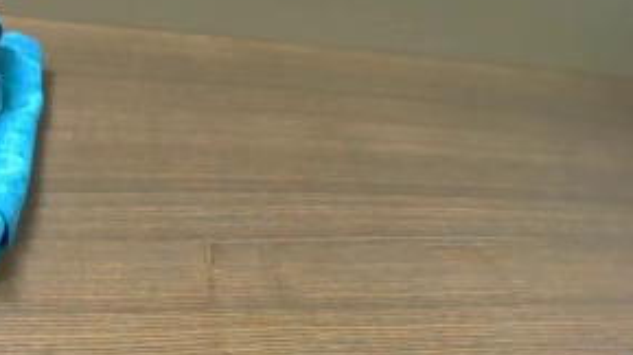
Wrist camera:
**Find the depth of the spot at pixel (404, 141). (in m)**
Roughly 0.530 m

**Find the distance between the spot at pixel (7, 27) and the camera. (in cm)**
Roughly 53.8 cm

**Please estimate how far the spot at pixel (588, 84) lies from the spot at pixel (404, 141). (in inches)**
Roughly 11.0 in

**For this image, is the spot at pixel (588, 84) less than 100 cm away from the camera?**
Yes

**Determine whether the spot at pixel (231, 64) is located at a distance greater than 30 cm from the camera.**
Yes

